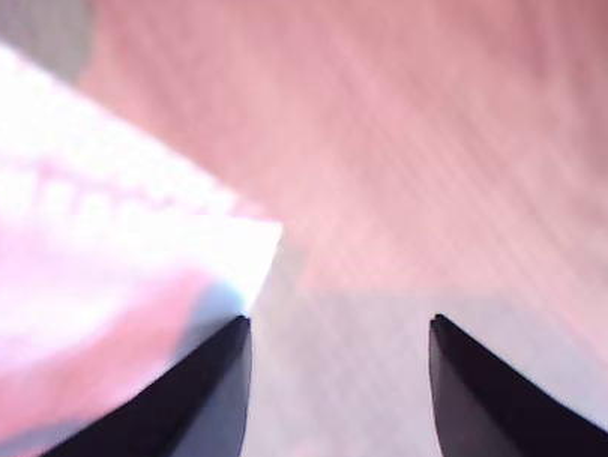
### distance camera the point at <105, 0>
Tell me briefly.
Roughly 0.173 meters.

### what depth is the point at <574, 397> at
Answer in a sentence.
The camera is 0.179 meters from the point at <574, 397>.

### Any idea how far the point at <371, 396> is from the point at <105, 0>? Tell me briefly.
Looks like 0.120 meters.

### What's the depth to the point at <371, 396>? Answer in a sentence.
It's roughly 0.171 meters from the lens.

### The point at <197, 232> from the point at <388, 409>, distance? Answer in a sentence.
I get 0.065 meters.

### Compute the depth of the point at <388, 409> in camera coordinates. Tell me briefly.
0.171 meters, roughly.

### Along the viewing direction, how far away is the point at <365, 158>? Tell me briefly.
Maybe 0.178 meters.

